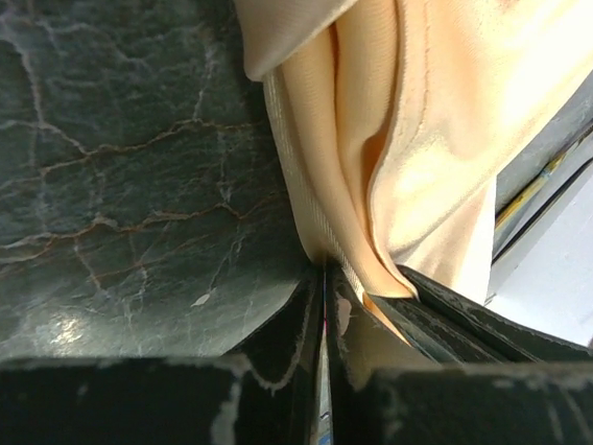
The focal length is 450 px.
The depth of the napkin at (421, 123) is 4 inches.
Pixel (576, 275) and the worktop at (34, 174) are 32 inches apart.
Relative to the camera, pixel (543, 280) sits at a depth of 29 inches.
Relative to the camera, pixel (386, 75) sits at a depth of 3 inches.
Looking through the camera, pixel (129, 120) is about 3 inches away.
Along the camera's viewing axis, pixel (396, 217) is 5 inches out.
